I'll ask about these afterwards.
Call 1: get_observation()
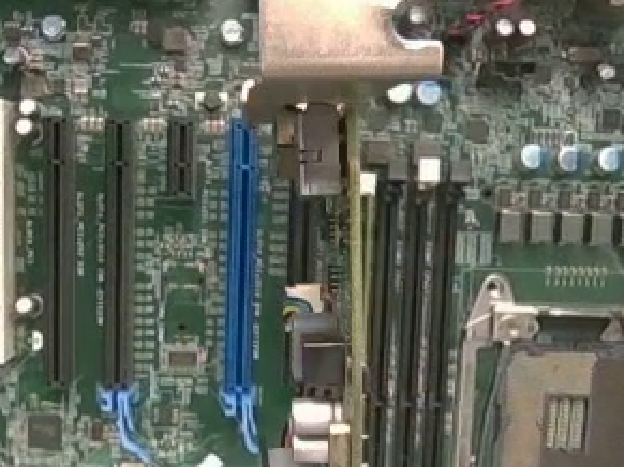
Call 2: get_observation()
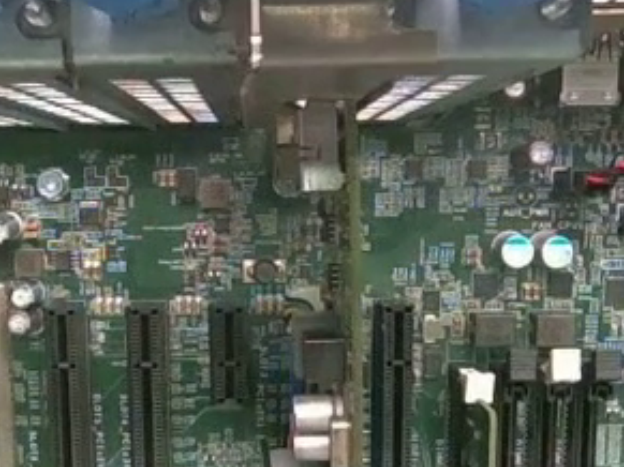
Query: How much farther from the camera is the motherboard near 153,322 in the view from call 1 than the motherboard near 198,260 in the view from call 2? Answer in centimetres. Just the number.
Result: 7.4
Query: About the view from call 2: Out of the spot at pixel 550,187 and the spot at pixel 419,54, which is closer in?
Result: spot at pixel 419,54
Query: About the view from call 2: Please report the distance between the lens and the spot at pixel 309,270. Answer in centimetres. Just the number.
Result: 21.2
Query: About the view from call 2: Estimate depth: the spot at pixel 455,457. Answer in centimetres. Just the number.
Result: 21.5
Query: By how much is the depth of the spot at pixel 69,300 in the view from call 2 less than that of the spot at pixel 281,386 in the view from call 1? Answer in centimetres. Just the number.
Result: 8.0
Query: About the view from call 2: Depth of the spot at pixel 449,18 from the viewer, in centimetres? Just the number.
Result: 10.2
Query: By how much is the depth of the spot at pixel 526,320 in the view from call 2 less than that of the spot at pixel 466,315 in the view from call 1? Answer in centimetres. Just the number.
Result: 7.9
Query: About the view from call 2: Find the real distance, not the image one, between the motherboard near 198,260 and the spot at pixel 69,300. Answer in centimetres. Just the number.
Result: 3.4
